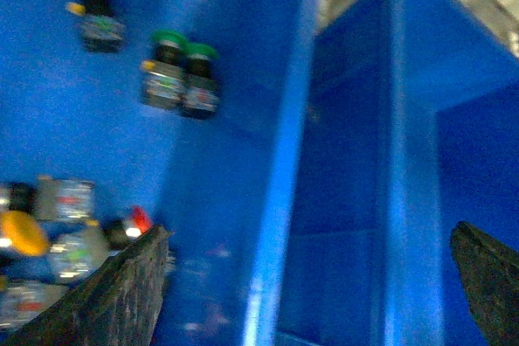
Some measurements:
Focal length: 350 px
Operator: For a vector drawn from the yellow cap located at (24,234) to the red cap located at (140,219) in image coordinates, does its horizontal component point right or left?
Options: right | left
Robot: right
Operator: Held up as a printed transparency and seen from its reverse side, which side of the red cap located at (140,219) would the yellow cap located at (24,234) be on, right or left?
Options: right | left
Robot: right
